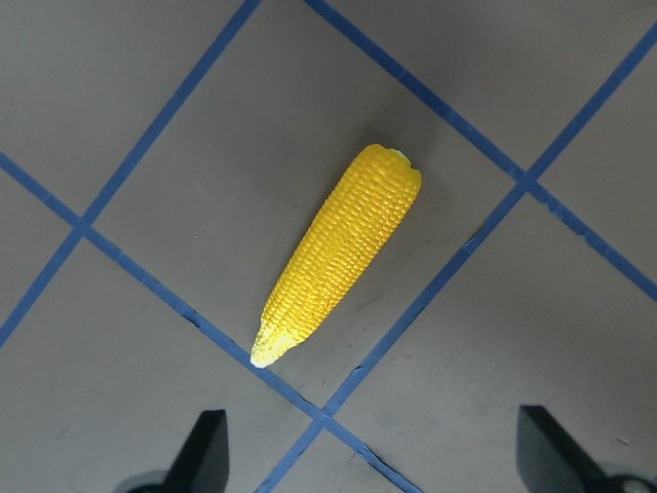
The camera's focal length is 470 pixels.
The up/down offset of the corn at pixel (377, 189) from the tool axis, in the tool frame, is 80 mm up.
Compared with the fingertips, the corn sits off to the side by 18 mm right.
The picture puts the corn at a depth of 311 mm.
